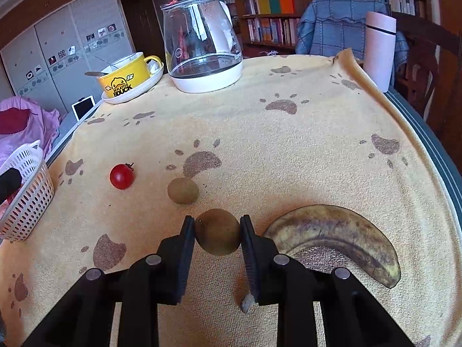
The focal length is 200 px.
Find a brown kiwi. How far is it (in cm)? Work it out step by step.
Location: (218, 231)
Endpoints: (216, 208), (218, 256)
Apparent span = √((218 - 216)² + (256 - 208)²) = 48 px
True span ≈ 2.8 cm
Depth = focal length × true span / apparent span = 200 × 2.8 / 48 = 11.7 cm
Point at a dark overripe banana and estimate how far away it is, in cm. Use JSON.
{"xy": [335, 232], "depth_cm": 11.9}
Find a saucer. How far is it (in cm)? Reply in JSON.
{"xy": [142, 88], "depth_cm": 41.1}
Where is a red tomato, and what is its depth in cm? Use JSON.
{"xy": [122, 176], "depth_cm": 21.1}
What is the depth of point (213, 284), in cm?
13.4
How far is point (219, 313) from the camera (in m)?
0.117
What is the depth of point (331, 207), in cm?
13.1
